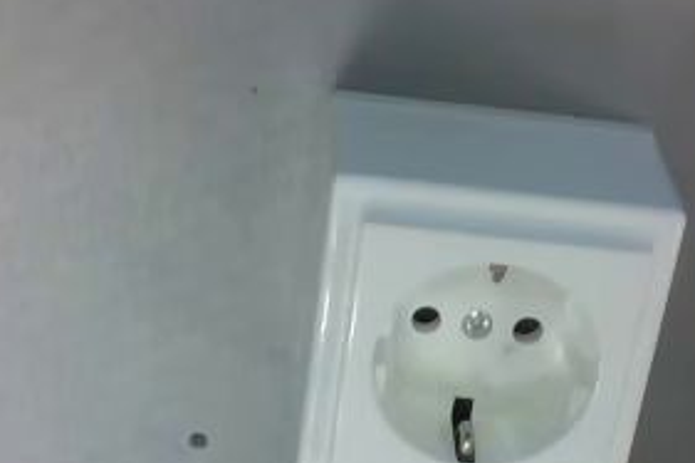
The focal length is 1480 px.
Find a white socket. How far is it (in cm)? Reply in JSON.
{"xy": [498, 243], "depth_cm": 25.1}
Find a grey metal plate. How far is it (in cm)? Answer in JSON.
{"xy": [58, 283], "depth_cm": 30.7}
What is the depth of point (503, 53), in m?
0.286
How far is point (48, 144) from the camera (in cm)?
29.3
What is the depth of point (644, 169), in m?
0.271
